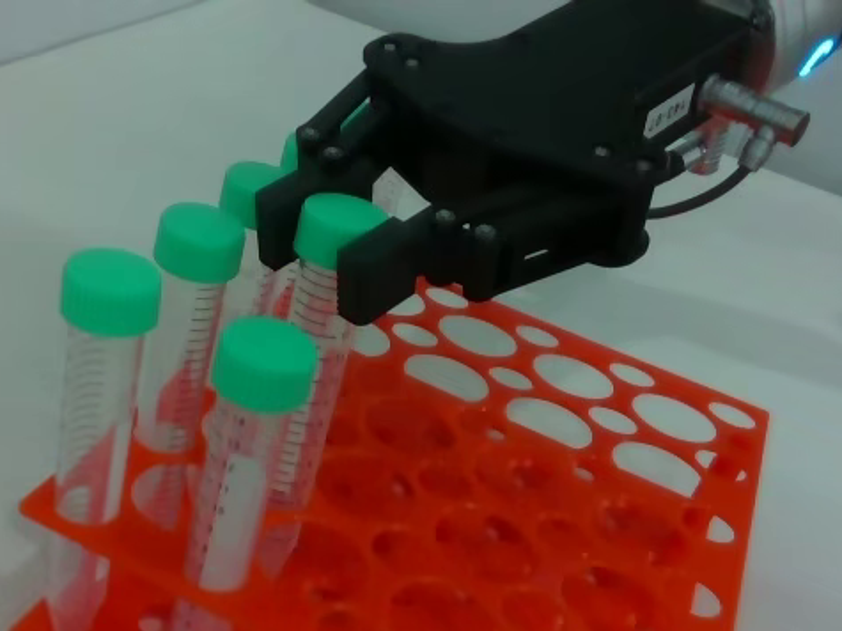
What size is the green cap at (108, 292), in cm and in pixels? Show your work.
Physical span ~ 2.0 cm
Edge pixels: (62, 292), (160, 292)
Span in the image = 160 - 62 = 98 px
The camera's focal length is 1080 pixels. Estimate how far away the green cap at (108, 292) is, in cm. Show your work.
Distance = focal length * physical span / span in the image = 1080 * 2.0 / 98 = 22.0 cm
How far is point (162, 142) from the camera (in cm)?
58.1
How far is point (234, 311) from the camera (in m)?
0.295
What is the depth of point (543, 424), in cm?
43.8
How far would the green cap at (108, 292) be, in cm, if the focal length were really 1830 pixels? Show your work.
Distance = focal length * physical span / span in the image = 1830 * 2.0 / 98 = 37.3 cm
